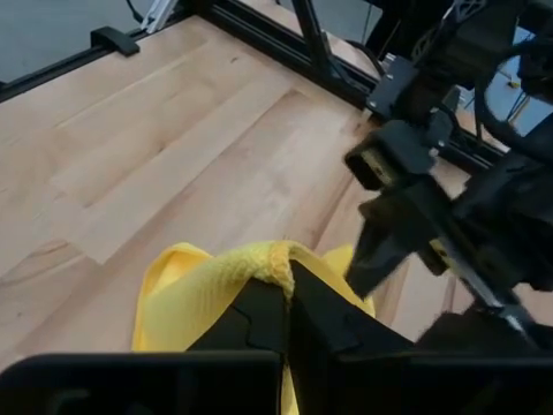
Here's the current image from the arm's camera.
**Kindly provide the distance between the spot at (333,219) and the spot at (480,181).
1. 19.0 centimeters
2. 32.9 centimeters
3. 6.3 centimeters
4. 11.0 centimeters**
1

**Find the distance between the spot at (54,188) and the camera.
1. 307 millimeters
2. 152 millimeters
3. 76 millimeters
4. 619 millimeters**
1

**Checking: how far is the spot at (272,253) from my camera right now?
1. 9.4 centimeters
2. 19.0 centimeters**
1

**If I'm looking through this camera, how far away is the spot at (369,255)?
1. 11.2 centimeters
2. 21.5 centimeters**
2

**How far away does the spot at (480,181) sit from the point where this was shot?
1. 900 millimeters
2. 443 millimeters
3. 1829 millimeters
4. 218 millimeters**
4

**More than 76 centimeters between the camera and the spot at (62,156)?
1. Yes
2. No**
2

